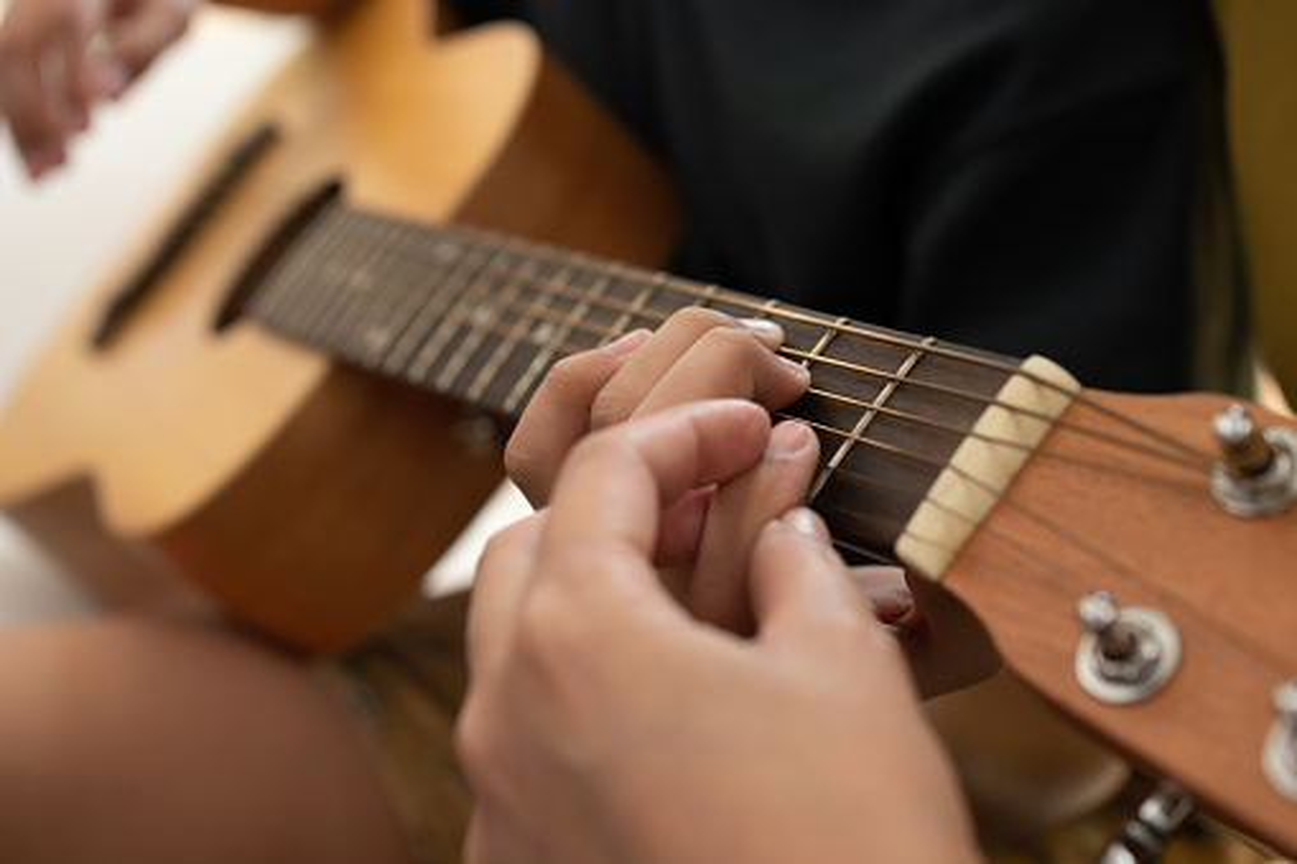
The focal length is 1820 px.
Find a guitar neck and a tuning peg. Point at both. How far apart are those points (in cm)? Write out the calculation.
Guitar neck: at (592, 302), depth ≈ 45.5 cm
Tuning peg: at (1125, 651), depth ≈ 31.5 cm
Difference in the image plane ≈ 11.9 cm
Depth difference = 45.5 - 31.5 = 14.0 cm
Distance = sqrt(difference in the image plane^2 + depth difference^2) = sqrt(11.9^2 + 14.0^2) = 18.4 cm
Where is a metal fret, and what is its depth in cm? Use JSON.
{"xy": [865, 419], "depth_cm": 36.2}
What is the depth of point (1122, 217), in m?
0.459
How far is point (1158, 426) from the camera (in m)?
0.334
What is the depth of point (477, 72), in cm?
60.2
